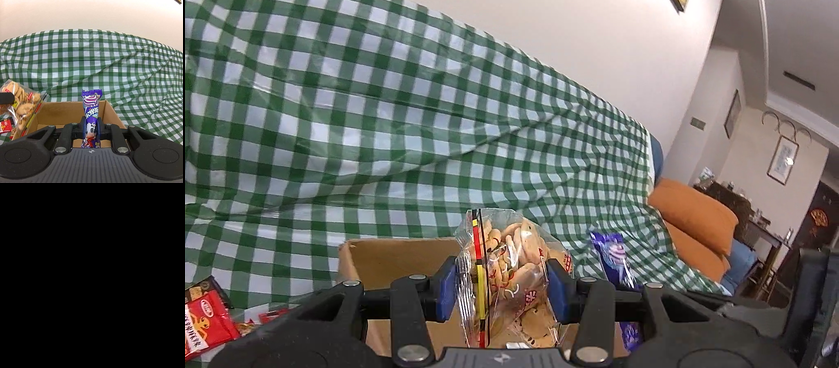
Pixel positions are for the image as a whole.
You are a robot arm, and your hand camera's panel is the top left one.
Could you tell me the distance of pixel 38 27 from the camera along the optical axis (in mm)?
582

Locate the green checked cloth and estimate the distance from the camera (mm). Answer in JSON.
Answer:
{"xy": [107, 63], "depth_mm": 600}

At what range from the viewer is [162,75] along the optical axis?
68.3 cm

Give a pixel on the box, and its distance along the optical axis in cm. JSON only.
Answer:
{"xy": [67, 112], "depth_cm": 37.6}

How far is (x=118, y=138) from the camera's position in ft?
0.229

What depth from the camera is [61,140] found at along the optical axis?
0.065 m

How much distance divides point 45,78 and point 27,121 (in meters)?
0.452

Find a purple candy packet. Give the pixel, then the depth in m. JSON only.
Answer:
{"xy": [91, 111], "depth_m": 0.118}

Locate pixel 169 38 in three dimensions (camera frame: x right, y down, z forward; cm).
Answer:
(77.6, -53.4, 73.6)

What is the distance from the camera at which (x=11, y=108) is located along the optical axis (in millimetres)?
129

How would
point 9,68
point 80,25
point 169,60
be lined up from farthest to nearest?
point 169,60
point 80,25
point 9,68

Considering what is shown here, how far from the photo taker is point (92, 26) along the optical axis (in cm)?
63.3

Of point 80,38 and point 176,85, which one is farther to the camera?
point 176,85

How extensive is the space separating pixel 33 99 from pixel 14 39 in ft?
2.154

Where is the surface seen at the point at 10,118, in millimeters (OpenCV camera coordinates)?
(-394, 128, 391)

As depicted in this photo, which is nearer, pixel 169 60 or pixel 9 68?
pixel 9 68

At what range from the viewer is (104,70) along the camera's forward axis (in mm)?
612

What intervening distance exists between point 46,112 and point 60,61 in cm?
32.8

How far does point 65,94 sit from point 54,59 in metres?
0.218

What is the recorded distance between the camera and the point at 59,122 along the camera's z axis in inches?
15.30
